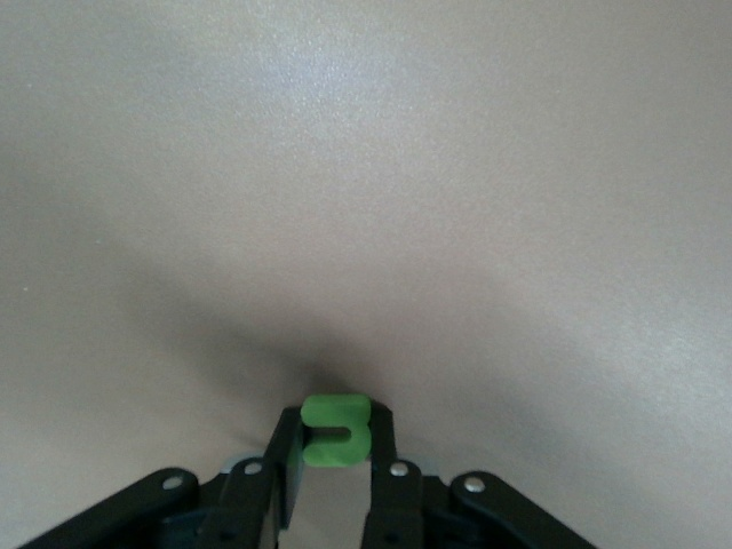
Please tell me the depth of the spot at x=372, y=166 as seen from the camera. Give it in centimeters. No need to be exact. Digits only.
15
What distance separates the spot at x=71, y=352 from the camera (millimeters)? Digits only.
156
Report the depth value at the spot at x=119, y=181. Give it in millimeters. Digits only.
149
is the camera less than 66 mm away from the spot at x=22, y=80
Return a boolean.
false
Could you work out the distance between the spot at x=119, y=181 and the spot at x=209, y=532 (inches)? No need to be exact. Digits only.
5
